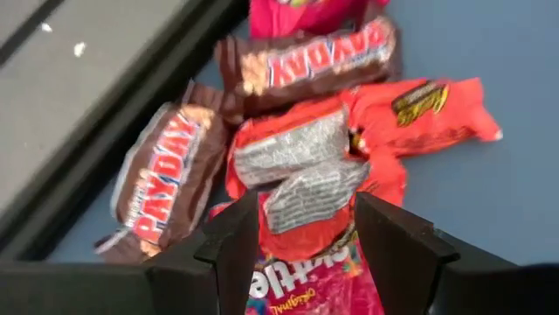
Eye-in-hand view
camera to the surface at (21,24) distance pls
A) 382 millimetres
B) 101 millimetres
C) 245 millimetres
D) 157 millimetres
D
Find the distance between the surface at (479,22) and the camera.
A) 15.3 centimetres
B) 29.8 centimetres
A
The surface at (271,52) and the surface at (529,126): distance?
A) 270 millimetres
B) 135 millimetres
B
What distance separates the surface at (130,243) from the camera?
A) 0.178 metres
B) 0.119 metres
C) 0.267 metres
B
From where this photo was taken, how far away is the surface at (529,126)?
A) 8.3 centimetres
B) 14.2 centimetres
B
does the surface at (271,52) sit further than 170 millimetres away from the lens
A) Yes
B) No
B
